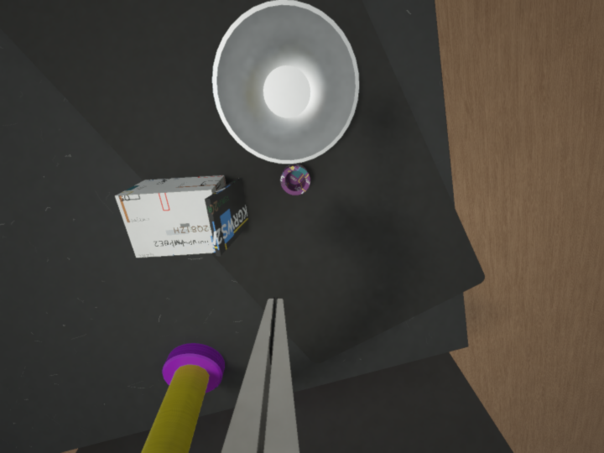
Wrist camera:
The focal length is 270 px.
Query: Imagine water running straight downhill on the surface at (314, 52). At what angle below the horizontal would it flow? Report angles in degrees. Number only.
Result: 48
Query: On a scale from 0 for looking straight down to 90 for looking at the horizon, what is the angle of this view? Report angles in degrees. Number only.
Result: 24
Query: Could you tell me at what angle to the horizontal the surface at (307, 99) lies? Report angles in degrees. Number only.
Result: 3
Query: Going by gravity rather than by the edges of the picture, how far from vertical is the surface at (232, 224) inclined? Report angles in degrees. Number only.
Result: 14
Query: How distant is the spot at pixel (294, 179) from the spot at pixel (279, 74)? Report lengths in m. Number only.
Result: 0.109
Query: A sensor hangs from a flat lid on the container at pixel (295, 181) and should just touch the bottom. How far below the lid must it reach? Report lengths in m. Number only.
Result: 0.023
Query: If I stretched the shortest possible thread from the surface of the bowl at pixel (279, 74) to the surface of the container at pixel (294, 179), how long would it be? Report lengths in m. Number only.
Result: 0.015
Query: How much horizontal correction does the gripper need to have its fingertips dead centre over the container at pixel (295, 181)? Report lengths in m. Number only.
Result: 0.018
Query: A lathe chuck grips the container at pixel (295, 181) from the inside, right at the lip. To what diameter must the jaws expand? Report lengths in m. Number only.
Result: 0.023
